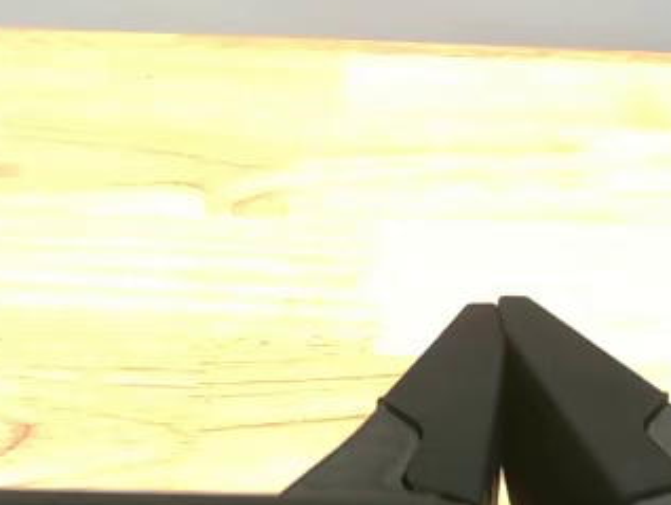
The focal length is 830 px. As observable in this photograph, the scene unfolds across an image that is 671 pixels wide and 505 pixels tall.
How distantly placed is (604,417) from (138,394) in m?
0.222

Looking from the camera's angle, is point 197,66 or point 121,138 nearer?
point 121,138

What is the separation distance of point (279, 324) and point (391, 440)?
0.232m

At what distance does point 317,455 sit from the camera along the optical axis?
0.255 meters

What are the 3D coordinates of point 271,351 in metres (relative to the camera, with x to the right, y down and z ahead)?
(-0.021, 0.033, 0.287)

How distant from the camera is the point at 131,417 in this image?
0.874 ft

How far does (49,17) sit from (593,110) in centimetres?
80.3

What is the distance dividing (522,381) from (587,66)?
1.347 feet

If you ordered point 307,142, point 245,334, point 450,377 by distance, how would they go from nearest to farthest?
point 450,377 < point 245,334 < point 307,142

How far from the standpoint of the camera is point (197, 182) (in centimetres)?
36.4

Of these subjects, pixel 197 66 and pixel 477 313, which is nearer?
pixel 477 313

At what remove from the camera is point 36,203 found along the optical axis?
351 mm

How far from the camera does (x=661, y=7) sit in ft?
3.264

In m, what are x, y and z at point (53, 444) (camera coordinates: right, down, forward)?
(-0.082, 0.056, 0.259)

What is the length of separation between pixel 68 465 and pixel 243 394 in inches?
2.14

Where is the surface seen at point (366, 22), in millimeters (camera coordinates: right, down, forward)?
(39, -288, 1021)

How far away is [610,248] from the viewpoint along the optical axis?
0.331 meters

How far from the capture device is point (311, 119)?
407 millimetres

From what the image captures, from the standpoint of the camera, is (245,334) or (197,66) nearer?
(245,334)

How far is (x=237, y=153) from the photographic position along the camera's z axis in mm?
383

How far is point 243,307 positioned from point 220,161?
0.097 m

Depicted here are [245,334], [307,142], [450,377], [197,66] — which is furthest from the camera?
[197,66]

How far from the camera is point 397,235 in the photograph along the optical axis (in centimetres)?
33.7
